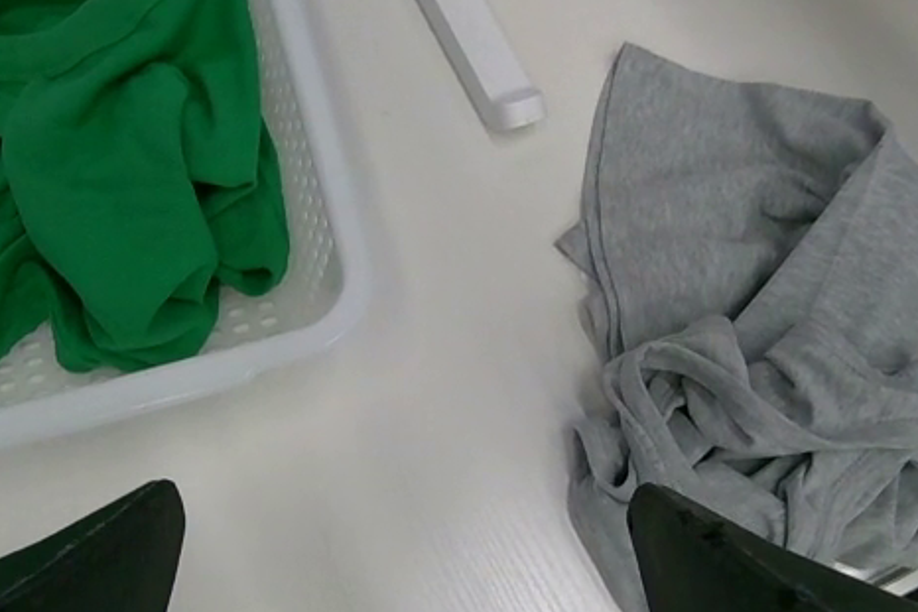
quick check: the green shirt at pixel (67, 140) left or right of the tool tip
Reply in plain English. Answer: Confirmed: left.
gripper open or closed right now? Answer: It's open, with the two dark fingers well apart.
Given the gripper's current pointing direction, how far ahead of the fingertips is the crumpled grey shirt at pixel (775, 315), in cm? Roughly is fine. Reply in plain English. Answer: Something like 22 cm.
left or right to line up w/ the crumpled grey shirt at pixel (775, 315)? Reply in plain English. Answer: It's right for the crumpled grey shirt at pixel (775, 315).
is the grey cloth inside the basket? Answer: No, it's outside the basket.
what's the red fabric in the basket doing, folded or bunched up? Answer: The fabric in the basket is green, not red, and it's bunched up.
